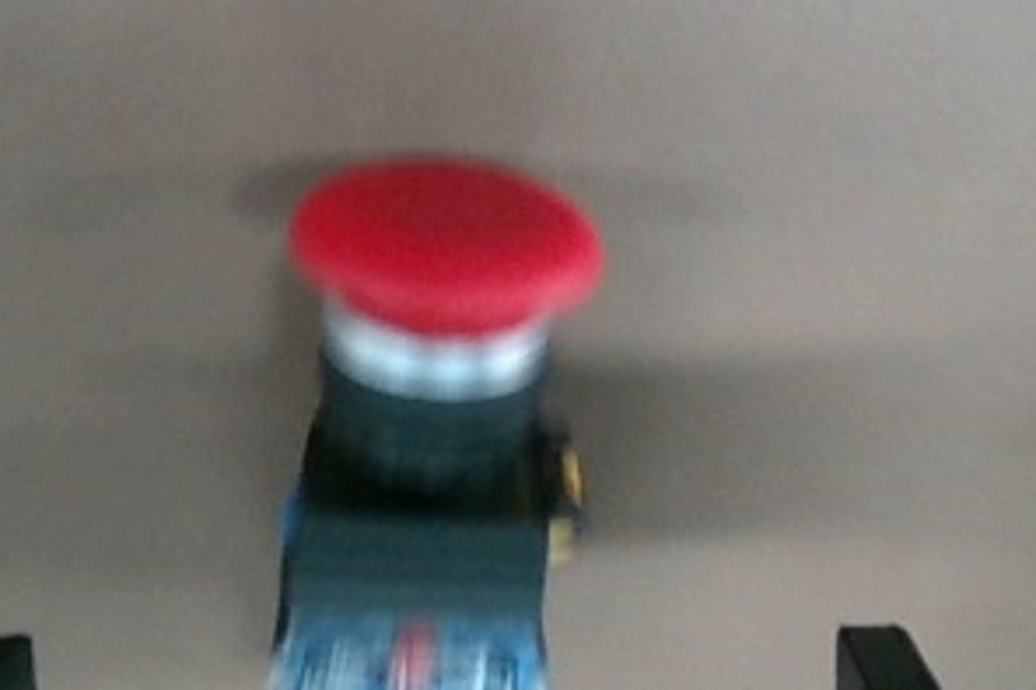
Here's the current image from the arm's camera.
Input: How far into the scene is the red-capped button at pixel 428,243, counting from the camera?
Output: 16.1 centimetres
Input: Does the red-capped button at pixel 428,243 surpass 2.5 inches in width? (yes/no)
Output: No
